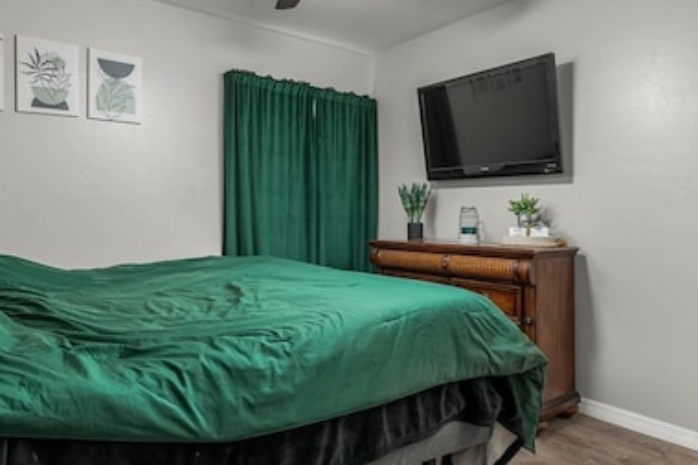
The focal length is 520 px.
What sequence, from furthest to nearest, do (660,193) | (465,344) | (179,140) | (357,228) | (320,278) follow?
(357,228)
(179,140)
(660,193)
(320,278)
(465,344)

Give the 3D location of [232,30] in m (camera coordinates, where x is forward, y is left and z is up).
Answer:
(3.69, 0.83, 1.42)

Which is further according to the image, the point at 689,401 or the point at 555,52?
the point at 555,52

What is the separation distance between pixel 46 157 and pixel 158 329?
2.07 metres

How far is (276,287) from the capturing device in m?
2.06

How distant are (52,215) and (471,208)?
8.73 feet

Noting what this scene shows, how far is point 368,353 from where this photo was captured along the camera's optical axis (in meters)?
1.50

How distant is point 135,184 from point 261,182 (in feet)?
2.82

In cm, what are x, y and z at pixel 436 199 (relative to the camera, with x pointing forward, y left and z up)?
(397, -66, 25)

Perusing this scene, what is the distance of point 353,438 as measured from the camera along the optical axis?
150 cm

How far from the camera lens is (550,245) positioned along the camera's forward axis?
9.74 feet

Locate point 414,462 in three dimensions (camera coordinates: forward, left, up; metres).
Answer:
(1.69, -0.21, -0.77)

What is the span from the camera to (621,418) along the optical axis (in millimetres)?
2845

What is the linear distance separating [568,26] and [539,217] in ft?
3.75

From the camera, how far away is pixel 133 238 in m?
3.28

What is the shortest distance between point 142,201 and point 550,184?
258 cm

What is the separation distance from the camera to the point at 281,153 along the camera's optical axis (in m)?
3.83

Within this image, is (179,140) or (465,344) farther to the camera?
(179,140)

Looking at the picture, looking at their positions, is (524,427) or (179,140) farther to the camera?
(179,140)

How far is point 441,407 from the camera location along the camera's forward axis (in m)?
1.74

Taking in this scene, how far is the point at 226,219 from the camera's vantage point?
362 centimetres

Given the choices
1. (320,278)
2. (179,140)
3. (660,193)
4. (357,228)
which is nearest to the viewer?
(320,278)

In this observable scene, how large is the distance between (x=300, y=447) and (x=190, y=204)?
2476 millimetres
